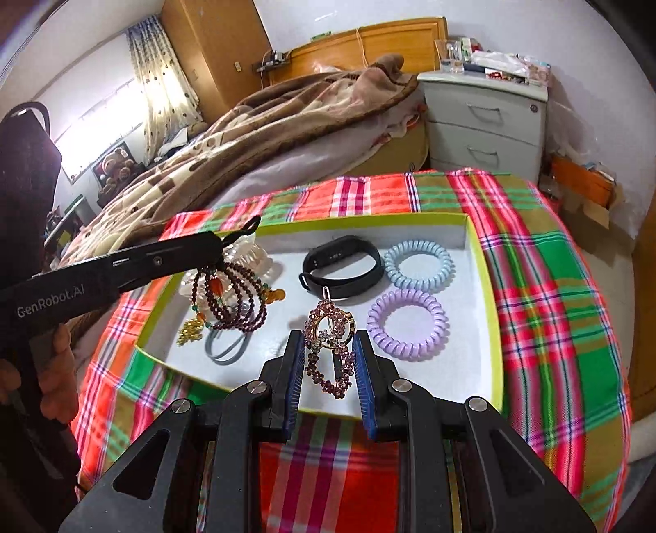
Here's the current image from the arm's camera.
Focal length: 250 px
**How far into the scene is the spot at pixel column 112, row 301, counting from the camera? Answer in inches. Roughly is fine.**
3 in.

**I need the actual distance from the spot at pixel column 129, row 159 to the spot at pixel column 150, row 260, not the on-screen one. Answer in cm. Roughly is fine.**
245 cm.

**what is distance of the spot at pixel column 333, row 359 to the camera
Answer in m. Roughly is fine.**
0.12 m.

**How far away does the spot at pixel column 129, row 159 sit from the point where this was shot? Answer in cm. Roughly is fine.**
156 cm.

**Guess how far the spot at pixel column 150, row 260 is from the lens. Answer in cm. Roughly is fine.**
10 cm.

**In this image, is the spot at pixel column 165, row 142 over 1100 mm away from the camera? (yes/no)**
Yes.

